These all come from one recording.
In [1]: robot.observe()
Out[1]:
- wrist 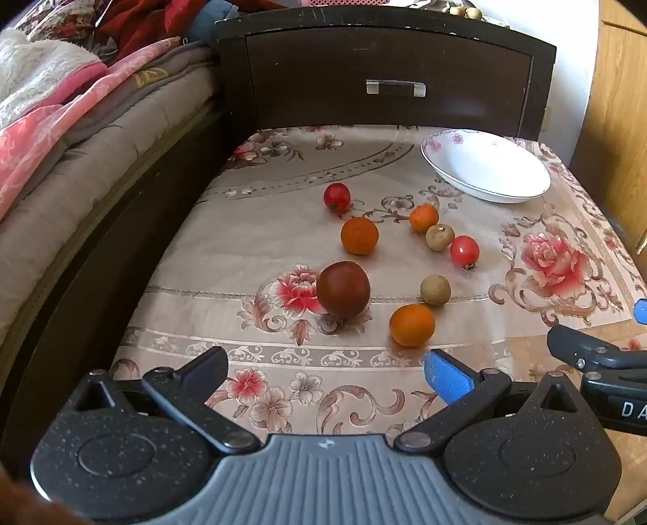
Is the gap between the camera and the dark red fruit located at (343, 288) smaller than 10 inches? yes
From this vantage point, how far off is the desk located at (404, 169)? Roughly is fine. 15 inches
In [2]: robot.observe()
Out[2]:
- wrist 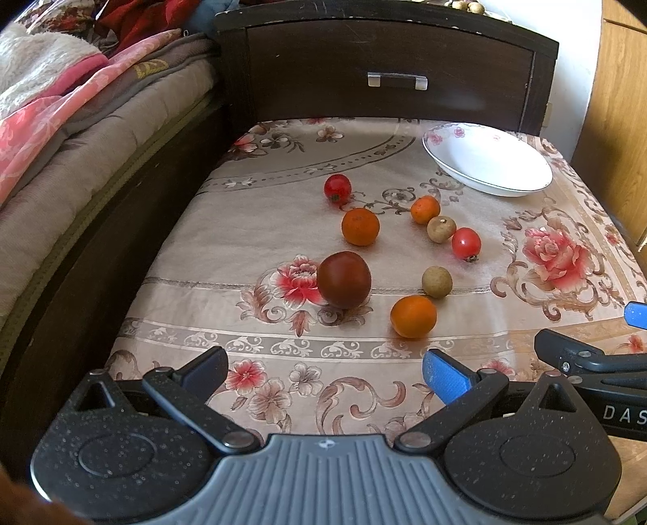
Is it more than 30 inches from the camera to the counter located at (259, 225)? no
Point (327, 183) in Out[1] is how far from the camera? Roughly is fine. 14 inches
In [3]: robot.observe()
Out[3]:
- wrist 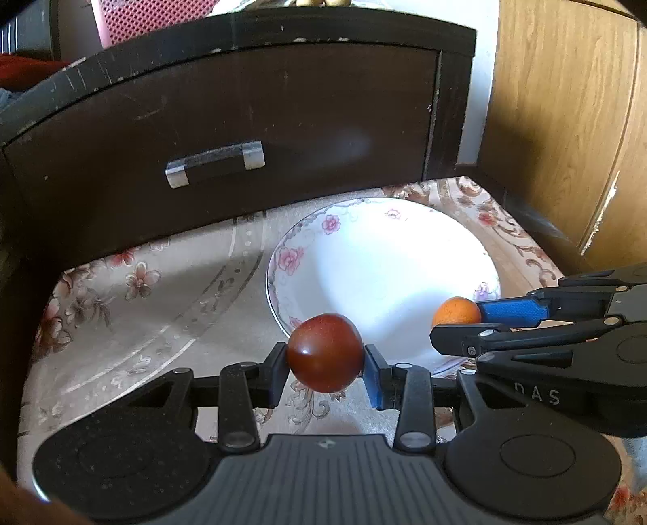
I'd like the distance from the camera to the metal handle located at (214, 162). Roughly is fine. 9 inches
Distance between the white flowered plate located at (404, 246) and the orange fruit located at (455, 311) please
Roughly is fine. 5 inches
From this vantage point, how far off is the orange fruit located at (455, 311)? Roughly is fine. 7 inches
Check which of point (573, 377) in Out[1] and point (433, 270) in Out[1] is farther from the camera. point (433, 270) in Out[1]
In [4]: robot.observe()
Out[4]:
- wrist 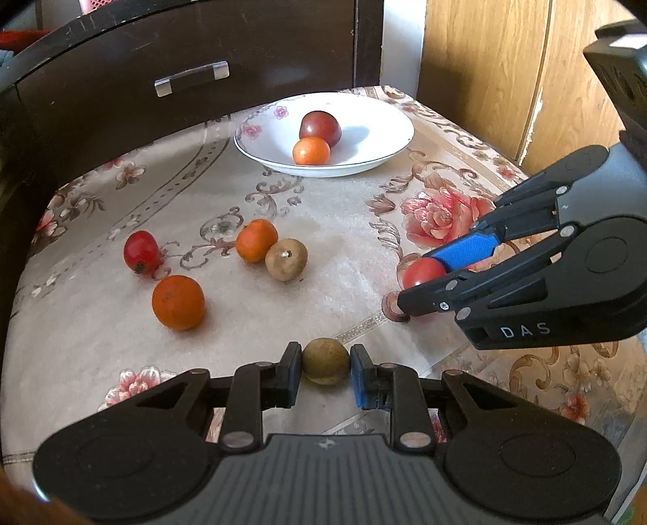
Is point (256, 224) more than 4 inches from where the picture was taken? yes
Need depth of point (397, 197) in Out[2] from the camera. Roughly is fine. 13 inches
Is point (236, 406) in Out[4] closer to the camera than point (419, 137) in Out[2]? yes
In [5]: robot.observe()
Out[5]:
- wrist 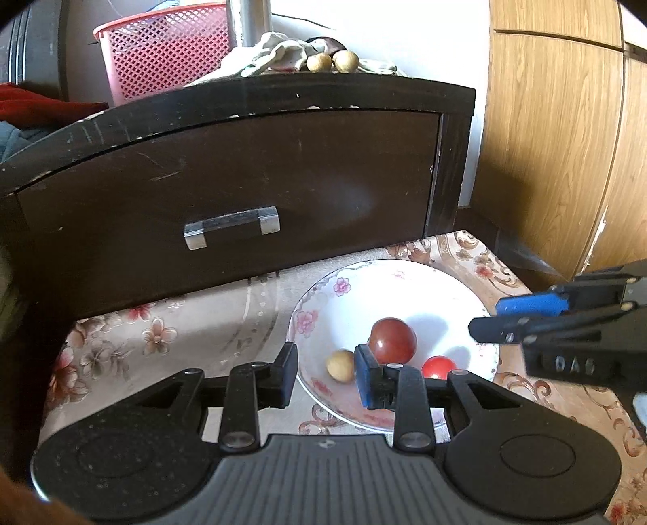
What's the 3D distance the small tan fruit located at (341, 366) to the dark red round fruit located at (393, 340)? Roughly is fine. 2 inches
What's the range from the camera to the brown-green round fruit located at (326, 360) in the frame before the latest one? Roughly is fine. 6 inches
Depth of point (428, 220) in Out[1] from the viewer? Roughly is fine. 11 inches
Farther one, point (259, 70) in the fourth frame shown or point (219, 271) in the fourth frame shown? point (259, 70) in the fourth frame shown
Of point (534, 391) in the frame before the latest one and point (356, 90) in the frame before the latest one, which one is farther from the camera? point (356, 90) in the frame before the latest one
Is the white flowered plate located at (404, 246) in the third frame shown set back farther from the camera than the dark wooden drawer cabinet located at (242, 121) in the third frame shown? yes
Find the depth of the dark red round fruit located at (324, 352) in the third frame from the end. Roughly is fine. 5 inches
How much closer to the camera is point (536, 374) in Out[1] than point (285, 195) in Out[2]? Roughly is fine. 6 inches
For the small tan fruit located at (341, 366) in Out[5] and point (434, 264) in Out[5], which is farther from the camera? point (434, 264) in Out[5]
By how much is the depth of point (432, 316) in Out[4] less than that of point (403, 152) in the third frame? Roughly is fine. 5 inches
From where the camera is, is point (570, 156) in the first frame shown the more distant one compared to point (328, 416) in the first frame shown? yes
